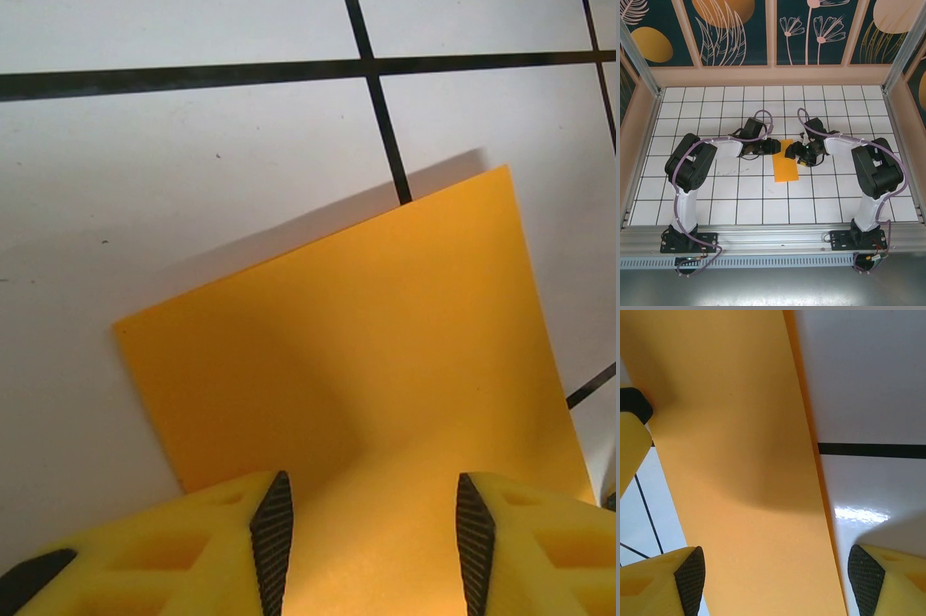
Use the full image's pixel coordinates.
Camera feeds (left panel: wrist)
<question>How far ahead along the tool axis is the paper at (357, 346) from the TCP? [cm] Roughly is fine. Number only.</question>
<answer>2</answer>
